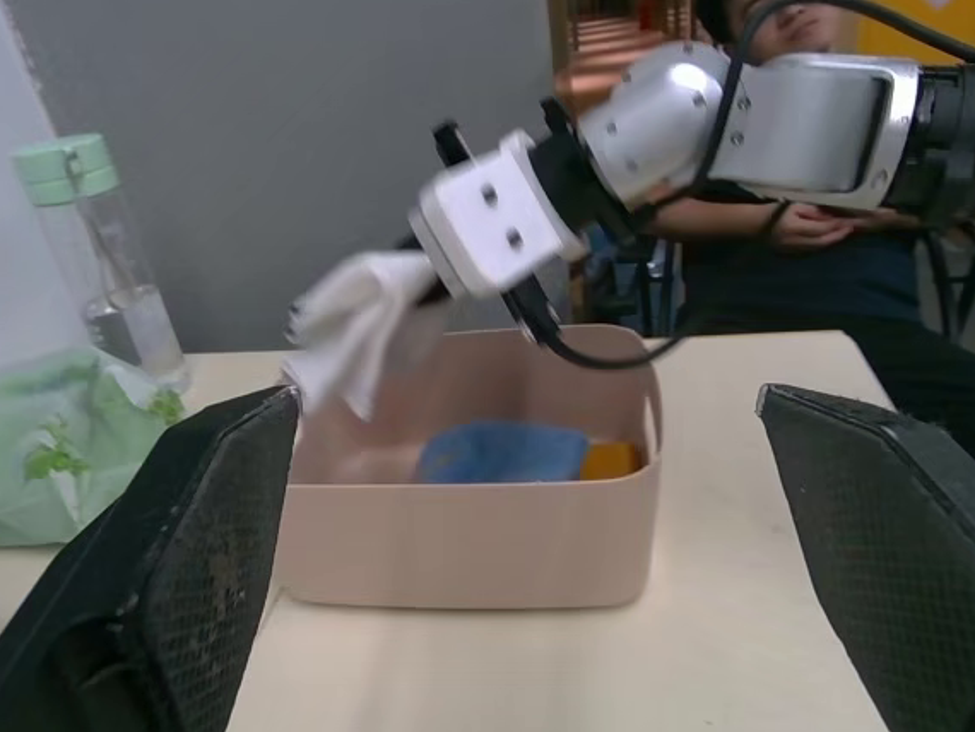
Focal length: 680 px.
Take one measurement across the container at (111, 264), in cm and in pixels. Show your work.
Physical size ≈ 7.2 cm
Endpoints: (68, 283), (140, 253)
Apparent size = √((140 - 68)² + (283 - 253)²) = 78 px
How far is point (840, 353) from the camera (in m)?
0.547
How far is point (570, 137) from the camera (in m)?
0.288
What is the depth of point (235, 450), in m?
0.075
